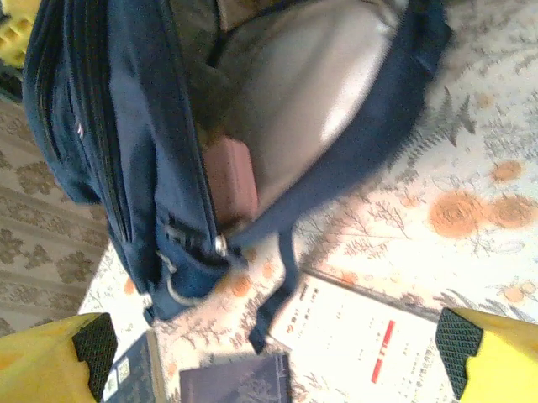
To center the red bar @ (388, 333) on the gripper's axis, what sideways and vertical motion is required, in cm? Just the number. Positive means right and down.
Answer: (10.1, 15.0)
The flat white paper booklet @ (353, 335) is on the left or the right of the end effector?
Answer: right
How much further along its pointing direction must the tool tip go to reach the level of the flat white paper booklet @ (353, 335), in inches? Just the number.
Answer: 5.8
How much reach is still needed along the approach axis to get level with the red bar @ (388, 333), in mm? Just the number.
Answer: 136
